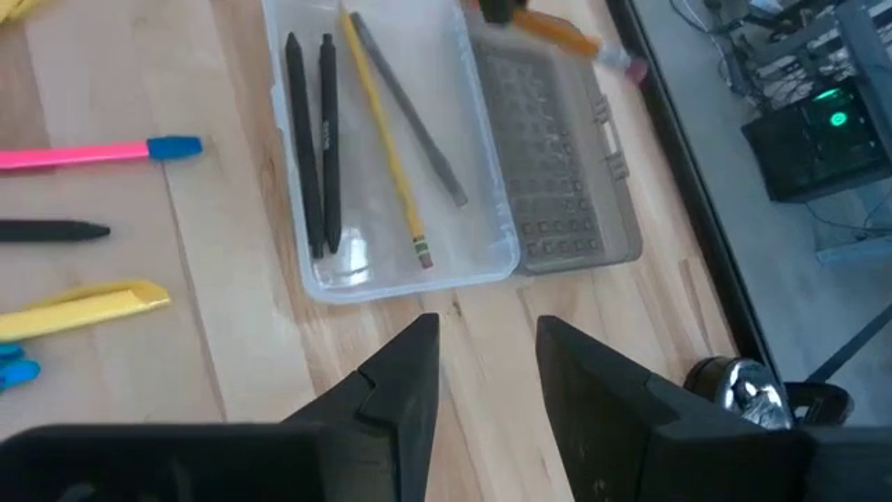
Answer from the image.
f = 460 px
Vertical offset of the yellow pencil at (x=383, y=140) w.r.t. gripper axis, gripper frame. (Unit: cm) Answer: Shift 2.1 centimeters up to line up.
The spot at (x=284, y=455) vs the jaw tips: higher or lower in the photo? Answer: In the photo, the spot at (x=284, y=455) appears lower than the jaw tips.
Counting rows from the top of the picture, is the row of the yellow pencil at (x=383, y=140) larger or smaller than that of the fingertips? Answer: The row number is smaller for the yellow pencil at (x=383, y=140).
